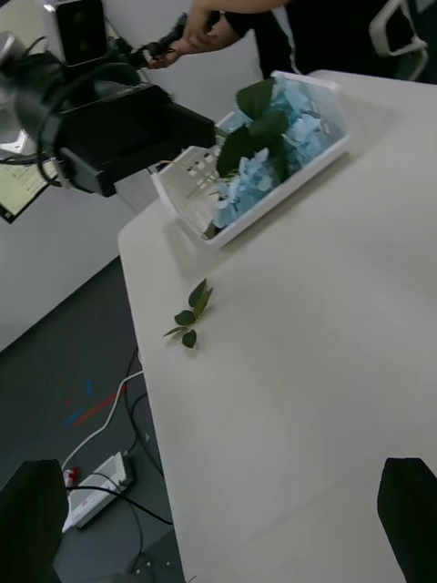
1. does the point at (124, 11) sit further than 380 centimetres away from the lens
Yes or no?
no
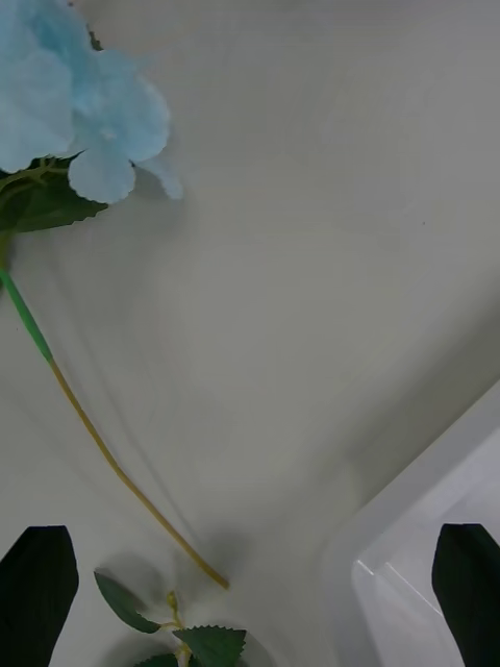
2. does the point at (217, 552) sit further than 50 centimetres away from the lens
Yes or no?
no
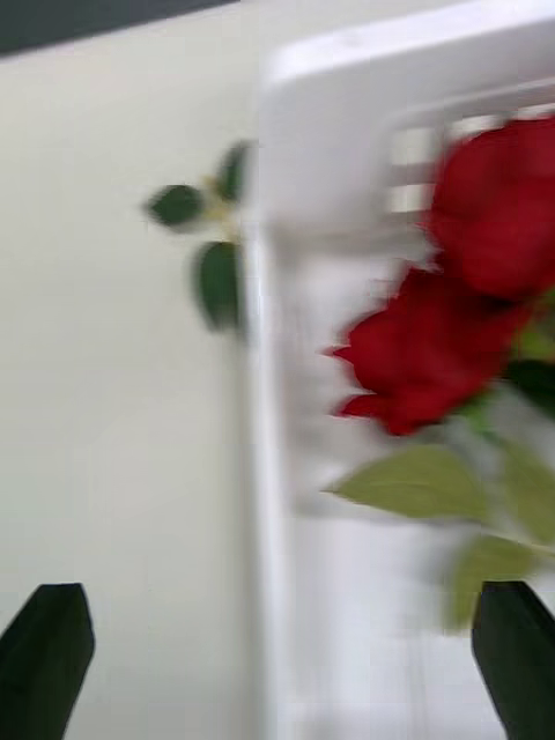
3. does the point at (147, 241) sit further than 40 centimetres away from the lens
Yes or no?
no
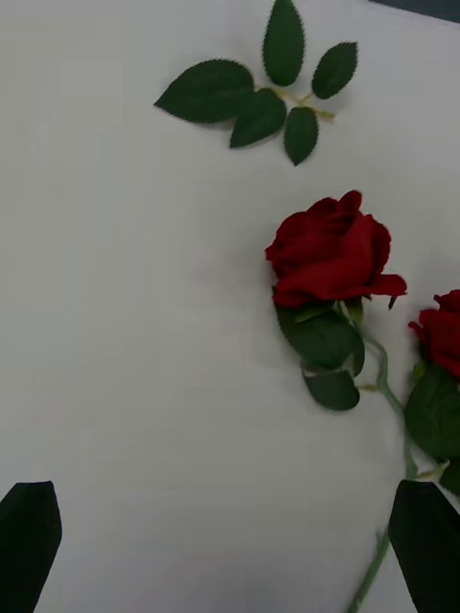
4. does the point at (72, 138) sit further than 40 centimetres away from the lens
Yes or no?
no
